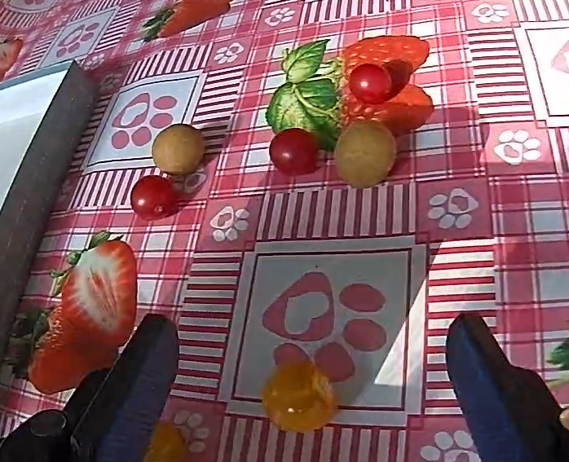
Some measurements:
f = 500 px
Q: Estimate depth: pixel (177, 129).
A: approximately 0.239 m
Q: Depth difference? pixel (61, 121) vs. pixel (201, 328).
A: approximately 0.082 m
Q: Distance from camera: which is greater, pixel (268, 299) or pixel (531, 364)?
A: pixel (268, 299)
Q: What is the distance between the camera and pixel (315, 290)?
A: approximately 0.195 m
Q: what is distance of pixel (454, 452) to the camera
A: approximately 0.146 m
